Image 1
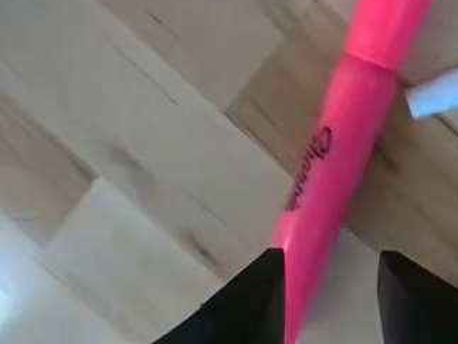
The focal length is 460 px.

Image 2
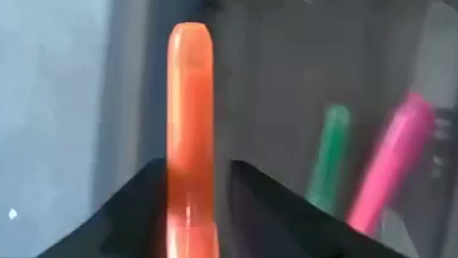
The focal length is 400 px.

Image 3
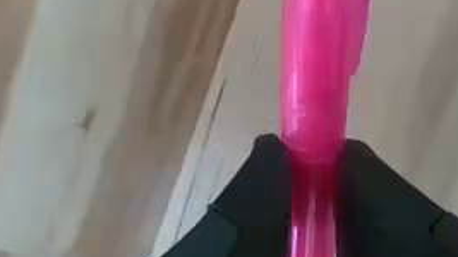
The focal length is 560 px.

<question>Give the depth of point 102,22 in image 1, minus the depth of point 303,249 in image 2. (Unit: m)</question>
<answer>0.083 metres</answer>
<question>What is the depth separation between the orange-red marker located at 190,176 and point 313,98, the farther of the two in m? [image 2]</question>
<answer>0.091 metres</answer>
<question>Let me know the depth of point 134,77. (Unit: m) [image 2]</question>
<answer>0.187 metres</answer>
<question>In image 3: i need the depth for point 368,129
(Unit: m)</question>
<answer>0.138 metres</answer>
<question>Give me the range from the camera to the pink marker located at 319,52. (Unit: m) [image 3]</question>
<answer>0.097 metres</answer>
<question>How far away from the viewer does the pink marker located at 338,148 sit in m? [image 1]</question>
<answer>0.120 metres</answer>
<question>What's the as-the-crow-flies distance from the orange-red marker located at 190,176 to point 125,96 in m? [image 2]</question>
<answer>0.106 metres</answer>
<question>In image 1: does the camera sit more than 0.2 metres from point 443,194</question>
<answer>Nope</answer>
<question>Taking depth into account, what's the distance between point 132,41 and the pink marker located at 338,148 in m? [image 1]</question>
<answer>0.072 metres</answer>
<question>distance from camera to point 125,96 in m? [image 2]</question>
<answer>0.192 metres</answer>
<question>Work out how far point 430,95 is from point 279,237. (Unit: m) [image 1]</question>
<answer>0.057 metres</answer>
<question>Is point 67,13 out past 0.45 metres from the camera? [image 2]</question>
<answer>Nope</answer>
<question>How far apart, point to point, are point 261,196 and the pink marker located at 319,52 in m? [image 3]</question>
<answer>0.031 metres</answer>
